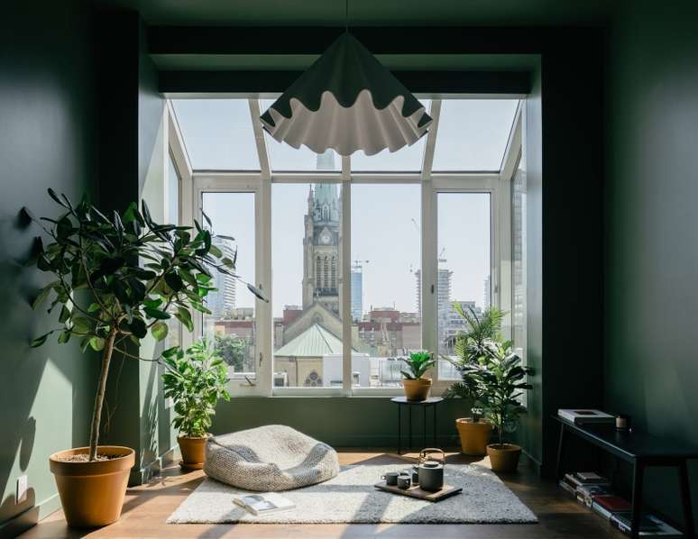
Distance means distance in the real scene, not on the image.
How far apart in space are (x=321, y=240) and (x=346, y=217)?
0.29m

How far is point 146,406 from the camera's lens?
4758 mm

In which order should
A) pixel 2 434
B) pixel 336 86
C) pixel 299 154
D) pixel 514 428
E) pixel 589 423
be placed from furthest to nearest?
pixel 299 154, pixel 514 428, pixel 589 423, pixel 2 434, pixel 336 86

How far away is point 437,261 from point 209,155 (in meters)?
2.14

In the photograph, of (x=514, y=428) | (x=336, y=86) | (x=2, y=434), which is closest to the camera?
(x=336, y=86)

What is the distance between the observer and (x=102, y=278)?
3.41 meters

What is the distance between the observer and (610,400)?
4602 mm

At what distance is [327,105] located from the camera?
3139 millimetres

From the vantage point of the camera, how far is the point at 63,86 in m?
4.05

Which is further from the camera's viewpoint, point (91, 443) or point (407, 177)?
point (407, 177)

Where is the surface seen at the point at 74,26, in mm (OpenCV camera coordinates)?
(-1625, -1438, 4223)

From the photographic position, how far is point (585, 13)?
15.3 feet

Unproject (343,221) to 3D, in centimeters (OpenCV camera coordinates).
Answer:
(-5, -42, 614)

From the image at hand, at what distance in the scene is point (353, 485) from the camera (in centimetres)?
444

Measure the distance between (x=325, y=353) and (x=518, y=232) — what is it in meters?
1.90

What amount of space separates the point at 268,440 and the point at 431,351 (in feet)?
5.91

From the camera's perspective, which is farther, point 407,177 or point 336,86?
point 407,177

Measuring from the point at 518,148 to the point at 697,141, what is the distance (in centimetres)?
234

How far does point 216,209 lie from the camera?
6.12 meters

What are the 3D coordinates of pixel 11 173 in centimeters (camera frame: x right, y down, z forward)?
(-160, -46, 338)

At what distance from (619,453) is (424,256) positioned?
2.93 m

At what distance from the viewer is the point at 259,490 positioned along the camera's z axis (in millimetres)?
4328

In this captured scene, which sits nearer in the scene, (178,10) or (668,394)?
(668,394)
